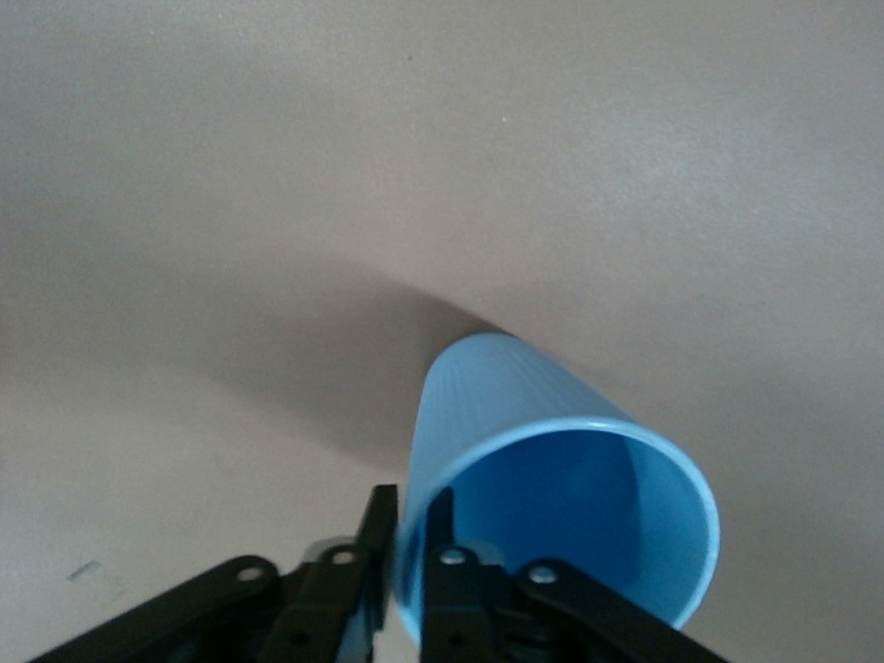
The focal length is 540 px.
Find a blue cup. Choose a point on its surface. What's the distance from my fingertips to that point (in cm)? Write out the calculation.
Where the fingertips would meet: pixel (412, 539), depth ≈ 16.4 cm
Blue cup: pixel (554, 475), depth ≈ 20.4 cm
Ahead = object depth − fingertip depth = 20.4 − 16.4 = 4.0 cm
Right of the fingertips ≈ 5.2 cm
Down from the fingertips ≈ -1.0 cm
Distance = √(ahead² + right² + down²) = √(4.0² + 5.2² + (-1.0)²) = 6.6 cm
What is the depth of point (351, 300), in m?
0.213
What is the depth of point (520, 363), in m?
0.178
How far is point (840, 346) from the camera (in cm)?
22.2
